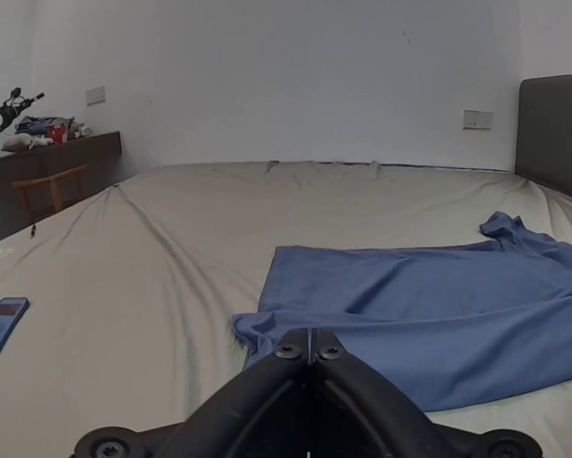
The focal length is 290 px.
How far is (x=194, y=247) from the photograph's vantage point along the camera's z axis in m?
0.60

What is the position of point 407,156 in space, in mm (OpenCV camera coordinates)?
(605, -356, 1326)

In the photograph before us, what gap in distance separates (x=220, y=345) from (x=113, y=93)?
68.06 inches

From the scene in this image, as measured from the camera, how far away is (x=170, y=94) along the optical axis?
138.3cm

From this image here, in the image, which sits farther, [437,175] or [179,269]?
[437,175]

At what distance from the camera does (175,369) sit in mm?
302

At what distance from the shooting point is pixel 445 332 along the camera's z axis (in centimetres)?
32.0

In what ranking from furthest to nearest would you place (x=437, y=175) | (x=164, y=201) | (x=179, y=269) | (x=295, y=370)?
(x=437, y=175), (x=164, y=201), (x=179, y=269), (x=295, y=370)

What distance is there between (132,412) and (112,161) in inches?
69.28

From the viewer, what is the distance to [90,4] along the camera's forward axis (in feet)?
3.93

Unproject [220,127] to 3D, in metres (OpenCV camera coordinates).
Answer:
(-0.345, -0.518, 1.418)

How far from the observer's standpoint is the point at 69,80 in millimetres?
1421

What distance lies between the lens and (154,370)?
29.9 cm

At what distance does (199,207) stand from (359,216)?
1.525 ft

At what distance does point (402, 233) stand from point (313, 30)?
1114mm

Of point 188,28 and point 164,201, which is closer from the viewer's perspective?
point 164,201

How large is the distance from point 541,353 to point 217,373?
15.61 inches

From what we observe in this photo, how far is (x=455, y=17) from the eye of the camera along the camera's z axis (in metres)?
1.00

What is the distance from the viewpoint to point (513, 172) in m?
1.22

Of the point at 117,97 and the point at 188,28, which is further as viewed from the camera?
the point at 117,97

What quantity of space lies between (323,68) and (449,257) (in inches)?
43.73

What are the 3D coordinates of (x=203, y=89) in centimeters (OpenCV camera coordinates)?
(-44.0, -71.2, 135.1)

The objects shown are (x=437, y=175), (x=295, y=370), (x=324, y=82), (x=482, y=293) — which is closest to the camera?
(x=295, y=370)
